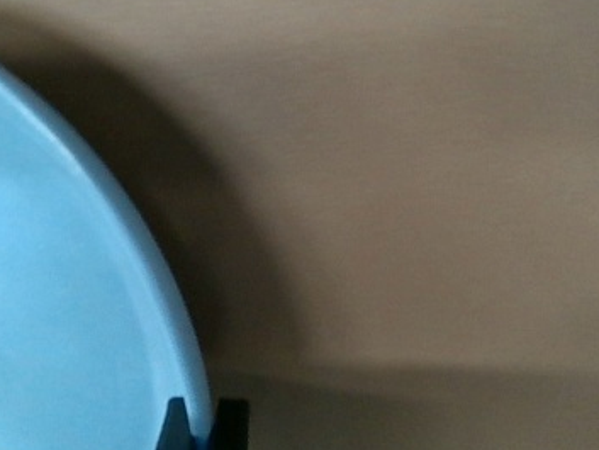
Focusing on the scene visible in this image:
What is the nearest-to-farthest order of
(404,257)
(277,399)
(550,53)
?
(550,53) < (404,257) < (277,399)

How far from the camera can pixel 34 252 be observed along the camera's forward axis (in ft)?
0.547

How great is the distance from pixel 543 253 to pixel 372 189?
0.038 metres

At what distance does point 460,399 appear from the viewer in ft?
0.522

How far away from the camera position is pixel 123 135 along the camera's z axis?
15.9cm

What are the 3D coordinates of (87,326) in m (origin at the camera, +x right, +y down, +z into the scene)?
(-0.056, 0.027, 0.170)

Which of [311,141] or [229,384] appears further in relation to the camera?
[229,384]

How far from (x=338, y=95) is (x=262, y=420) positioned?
3.54 inches

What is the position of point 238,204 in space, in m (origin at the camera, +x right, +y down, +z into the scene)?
(-0.015, -0.005, 0.156)

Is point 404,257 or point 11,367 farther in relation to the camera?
point 11,367

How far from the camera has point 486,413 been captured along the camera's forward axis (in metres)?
0.159

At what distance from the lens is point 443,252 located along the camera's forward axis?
0.147m

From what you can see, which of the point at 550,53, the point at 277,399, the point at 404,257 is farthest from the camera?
the point at 277,399

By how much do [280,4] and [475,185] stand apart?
56mm

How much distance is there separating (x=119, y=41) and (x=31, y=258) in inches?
2.43

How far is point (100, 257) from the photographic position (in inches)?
6.32

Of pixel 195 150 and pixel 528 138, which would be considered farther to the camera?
pixel 195 150

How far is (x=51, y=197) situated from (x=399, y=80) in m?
0.088

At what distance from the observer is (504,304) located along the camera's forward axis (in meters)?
0.148

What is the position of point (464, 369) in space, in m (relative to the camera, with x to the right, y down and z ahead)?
(0.038, 0.033, 0.156)

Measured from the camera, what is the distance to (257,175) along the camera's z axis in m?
0.153

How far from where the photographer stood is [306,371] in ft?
0.551

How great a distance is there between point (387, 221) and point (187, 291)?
56 mm
